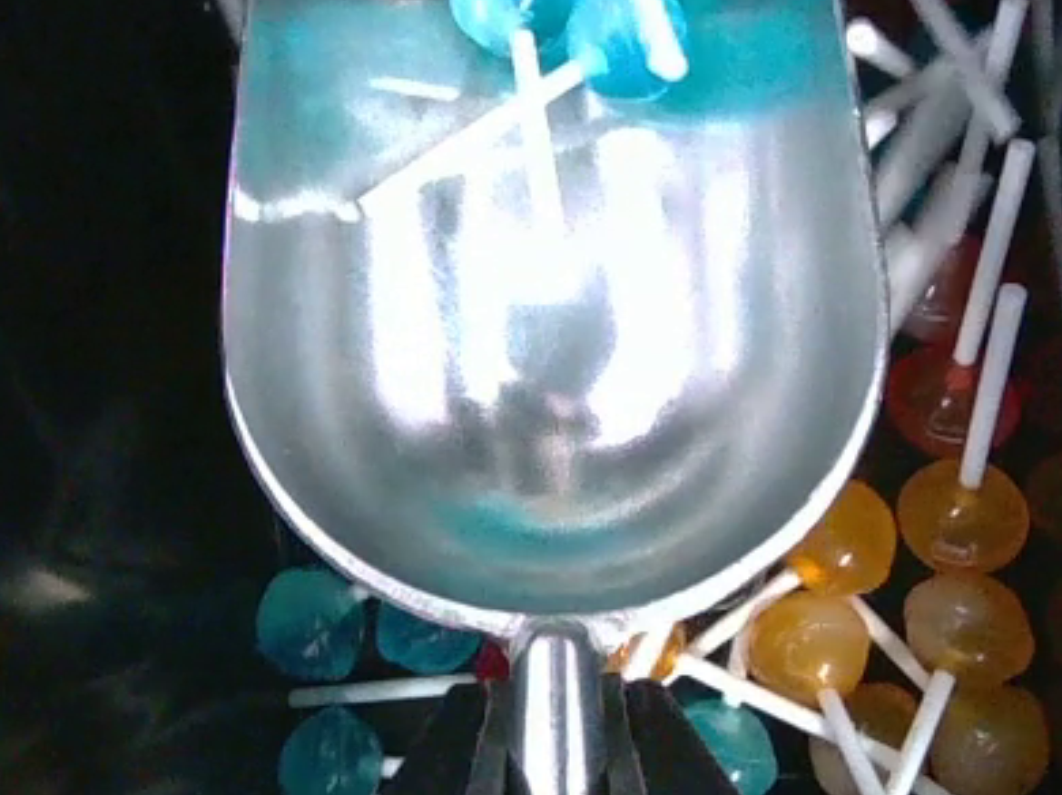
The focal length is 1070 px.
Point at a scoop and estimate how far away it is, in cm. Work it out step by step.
Position in the image: (556, 458)
Endpoints: (234, 418), (879, 399)
Apparent size = √((879 − 234)² + (418 − 399)²) = 645 px
True size ≈ 5.5 cm
Distance = focal length × true size / apparent size = 1070 × 5.5 / 645 = 9.1 cm
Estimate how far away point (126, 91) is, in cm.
11.5
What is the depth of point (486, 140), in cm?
11.5
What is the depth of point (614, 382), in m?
0.105
